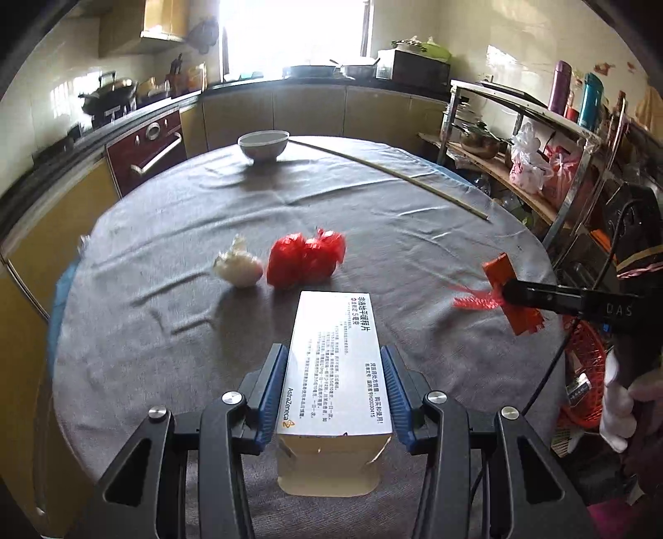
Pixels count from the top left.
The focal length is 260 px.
1. Does the white medicine box seen at (335, 360) lie farther from the camera than the red plastic bag seen at (304, 258)? Yes or no?
No.
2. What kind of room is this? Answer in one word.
Kitchen
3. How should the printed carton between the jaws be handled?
Grip it gently by its sides so that the thin cardboard isn't crushed.
4. Give the depth of point (473, 179) relative to the camera.
103.3 cm or so.
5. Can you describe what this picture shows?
A gripper with blue pads holds a white box with printed text over a cloth-covered table, with a few other items on the table and counters and shelves behind it.
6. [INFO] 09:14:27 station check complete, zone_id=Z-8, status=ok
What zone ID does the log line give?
The zone ID is Z-8.
7. What's the range from the camera to the round grey table seen at (165, 290)?
The camera is 25.6 cm from the round grey table seen at (165, 290).
